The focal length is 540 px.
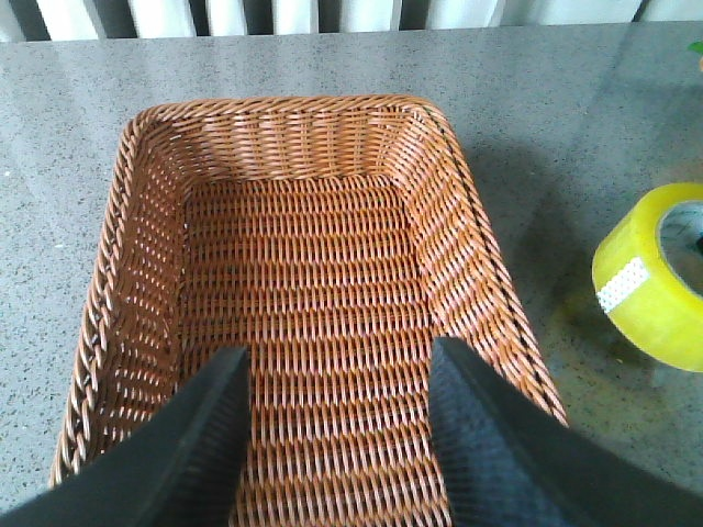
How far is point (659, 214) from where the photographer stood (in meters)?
0.332

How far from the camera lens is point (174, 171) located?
16.65 inches

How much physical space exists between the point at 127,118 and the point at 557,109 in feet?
1.373

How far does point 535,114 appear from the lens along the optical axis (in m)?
0.541

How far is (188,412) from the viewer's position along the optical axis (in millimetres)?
85

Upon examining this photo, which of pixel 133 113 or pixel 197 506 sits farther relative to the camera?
pixel 133 113

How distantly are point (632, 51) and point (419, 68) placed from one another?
0.254 m

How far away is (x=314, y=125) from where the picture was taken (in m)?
0.431

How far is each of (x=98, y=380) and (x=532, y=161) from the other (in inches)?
15.49

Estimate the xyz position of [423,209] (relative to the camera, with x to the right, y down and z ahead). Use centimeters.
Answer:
(5.4, -2.3, 41.0)

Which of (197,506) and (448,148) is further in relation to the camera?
(448,148)

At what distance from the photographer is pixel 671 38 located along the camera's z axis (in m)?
0.641

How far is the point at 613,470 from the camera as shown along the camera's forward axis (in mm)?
69

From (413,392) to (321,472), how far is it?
7.3 cm

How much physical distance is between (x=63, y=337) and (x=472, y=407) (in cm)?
34.6

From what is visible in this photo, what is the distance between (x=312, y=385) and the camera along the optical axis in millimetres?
338

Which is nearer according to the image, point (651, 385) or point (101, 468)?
point (101, 468)

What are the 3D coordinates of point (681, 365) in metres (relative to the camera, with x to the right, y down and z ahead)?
(0.201, 0.077, 0.332)

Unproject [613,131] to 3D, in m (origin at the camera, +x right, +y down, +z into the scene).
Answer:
(0.254, -0.105, 0.528)

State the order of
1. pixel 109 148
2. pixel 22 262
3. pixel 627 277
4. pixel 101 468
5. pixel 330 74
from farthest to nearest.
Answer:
1. pixel 330 74
2. pixel 109 148
3. pixel 22 262
4. pixel 627 277
5. pixel 101 468

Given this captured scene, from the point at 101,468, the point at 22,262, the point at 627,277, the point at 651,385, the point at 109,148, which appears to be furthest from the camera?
the point at 109,148

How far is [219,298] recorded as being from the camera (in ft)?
1.216

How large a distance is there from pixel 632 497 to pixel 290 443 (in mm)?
274
